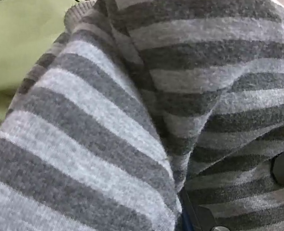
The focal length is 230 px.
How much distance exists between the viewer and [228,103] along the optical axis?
0.275 ft

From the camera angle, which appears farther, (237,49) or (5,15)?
(5,15)

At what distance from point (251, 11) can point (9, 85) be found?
35.6 centimetres

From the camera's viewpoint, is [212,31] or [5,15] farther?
[5,15]

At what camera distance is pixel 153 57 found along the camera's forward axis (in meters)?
0.080

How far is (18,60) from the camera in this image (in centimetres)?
33.5

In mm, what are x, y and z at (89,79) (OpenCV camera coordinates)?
(-16, -11, 70)

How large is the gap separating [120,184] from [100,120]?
19 mm

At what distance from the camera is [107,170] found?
0.062m

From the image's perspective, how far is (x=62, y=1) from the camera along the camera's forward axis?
0.462 m

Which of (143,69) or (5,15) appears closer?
(143,69)

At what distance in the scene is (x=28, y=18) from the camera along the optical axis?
39.4 cm

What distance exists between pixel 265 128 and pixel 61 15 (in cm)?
46.6

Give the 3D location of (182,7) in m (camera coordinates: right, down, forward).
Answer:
(0.014, -0.037, 0.073)

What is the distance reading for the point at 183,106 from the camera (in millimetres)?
79

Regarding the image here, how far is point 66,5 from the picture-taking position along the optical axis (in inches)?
18.19

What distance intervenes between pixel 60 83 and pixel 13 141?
0.072 ft

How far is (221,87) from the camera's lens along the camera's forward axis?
0.078 metres

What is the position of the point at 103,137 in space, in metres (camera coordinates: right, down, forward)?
(-0.011, 0.006, 0.065)

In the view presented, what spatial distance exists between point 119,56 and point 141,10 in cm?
1.9

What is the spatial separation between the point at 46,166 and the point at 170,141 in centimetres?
4.6
